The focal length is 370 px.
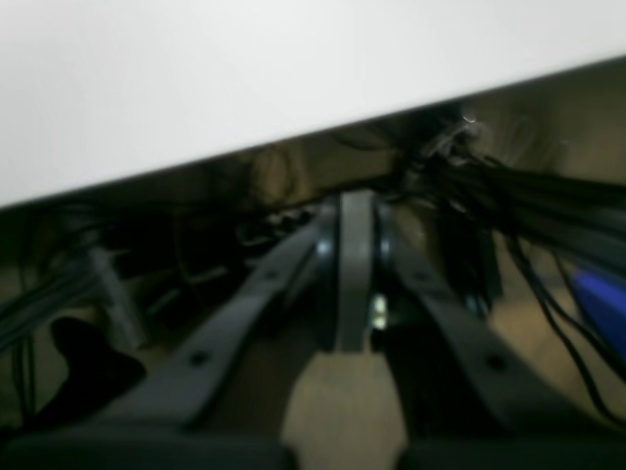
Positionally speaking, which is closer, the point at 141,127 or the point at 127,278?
the point at 141,127

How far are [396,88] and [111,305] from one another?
990 mm

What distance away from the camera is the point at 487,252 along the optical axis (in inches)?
32.90

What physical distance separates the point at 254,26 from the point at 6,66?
0.08 m

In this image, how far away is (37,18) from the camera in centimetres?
12.5

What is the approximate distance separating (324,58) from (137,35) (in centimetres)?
5.9

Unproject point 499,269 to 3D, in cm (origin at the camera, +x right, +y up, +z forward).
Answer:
(44.2, -8.3, 84.2)

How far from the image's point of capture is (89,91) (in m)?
0.13

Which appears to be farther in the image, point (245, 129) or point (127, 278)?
point (127, 278)

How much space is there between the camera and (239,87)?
12.3 centimetres

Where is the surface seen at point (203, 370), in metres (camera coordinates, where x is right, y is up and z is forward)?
(-0.018, -0.023, 0.064)

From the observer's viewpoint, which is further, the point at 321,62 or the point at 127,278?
the point at 127,278

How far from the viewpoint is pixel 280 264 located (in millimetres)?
93

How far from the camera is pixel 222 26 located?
119mm

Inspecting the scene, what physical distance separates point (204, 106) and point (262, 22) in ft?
0.10

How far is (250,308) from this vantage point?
3.08 inches

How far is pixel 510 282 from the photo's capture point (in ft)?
2.82

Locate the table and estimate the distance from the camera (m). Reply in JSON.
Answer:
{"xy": [175, 80], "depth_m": 0.124}
